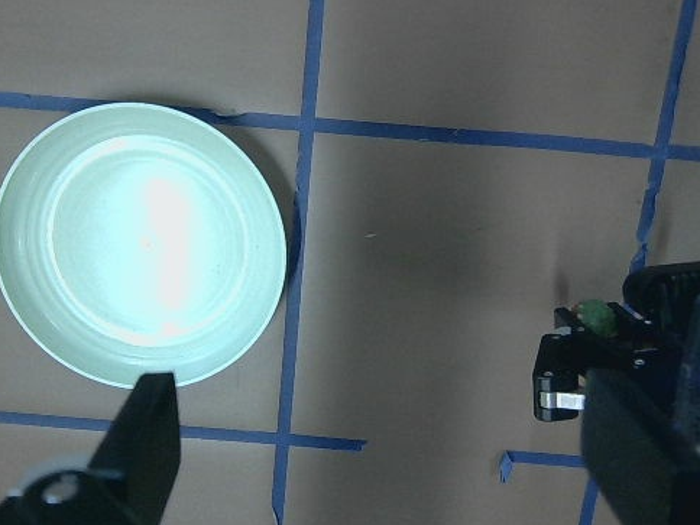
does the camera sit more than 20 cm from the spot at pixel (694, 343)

yes

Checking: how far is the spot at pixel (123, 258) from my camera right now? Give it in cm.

46.6

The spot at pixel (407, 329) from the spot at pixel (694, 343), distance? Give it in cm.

23.3

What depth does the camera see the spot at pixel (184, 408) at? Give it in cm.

50.6

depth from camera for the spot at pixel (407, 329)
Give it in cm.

49.1

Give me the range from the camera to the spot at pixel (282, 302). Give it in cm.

48.4

